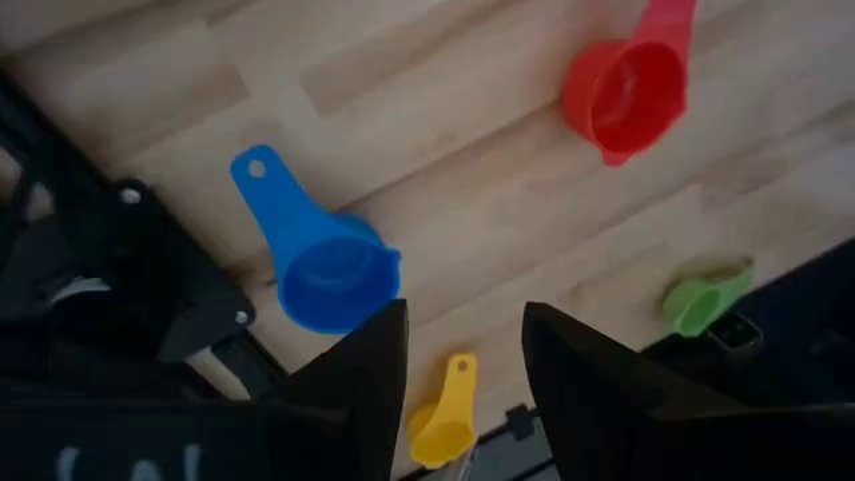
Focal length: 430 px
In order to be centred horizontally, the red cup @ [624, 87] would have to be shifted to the left.
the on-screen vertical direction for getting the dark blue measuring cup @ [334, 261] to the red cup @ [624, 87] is up
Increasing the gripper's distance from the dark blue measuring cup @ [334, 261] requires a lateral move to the right.
